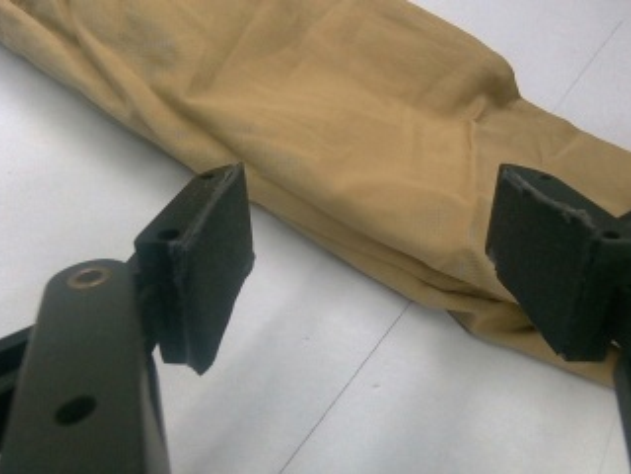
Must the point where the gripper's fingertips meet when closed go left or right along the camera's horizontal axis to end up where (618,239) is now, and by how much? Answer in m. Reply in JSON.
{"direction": "right", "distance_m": 0.043}

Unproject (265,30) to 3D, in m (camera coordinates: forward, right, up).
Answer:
(0.212, -0.024, 0.102)

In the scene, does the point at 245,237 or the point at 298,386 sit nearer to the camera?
the point at 245,237

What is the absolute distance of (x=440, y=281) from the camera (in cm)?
17.2

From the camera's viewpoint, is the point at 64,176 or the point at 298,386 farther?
the point at 64,176

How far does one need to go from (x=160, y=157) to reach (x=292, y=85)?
0.070m

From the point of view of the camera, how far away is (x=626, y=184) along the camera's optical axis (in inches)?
8.67

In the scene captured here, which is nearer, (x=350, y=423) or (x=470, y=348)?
(x=350, y=423)

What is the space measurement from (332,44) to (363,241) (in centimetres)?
11.3

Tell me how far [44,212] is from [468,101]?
0.207 meters

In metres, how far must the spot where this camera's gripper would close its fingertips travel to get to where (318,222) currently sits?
0.071

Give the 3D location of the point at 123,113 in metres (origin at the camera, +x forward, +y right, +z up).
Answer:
(0.183, -0.080, 0.051)

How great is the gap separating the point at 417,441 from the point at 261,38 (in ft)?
0.623

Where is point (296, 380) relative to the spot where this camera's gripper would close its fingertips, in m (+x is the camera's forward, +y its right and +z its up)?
(0.043, -0.018, -0.054)

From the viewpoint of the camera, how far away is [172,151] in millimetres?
179

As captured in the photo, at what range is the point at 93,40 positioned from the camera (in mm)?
190

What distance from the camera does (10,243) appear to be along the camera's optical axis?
156 mm

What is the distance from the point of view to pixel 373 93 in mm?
219

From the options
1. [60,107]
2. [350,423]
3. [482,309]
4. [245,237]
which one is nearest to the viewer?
[245,237]

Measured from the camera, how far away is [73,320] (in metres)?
0.067

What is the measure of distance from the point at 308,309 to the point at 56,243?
0.309 feet

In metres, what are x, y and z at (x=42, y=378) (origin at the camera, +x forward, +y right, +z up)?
(0.057, -0.035, -0.018)

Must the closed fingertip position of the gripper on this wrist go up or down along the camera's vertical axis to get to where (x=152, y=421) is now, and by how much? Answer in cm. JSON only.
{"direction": "down", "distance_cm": 2.8}

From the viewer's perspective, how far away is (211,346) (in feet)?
0.290

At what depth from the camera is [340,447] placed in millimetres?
141

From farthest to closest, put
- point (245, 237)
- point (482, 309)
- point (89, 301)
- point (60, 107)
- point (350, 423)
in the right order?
point (60, 107) > point (482, 309) > point (350, 423) > point (245, 237) > point (89, 301)

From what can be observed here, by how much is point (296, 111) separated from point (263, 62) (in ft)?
0.113
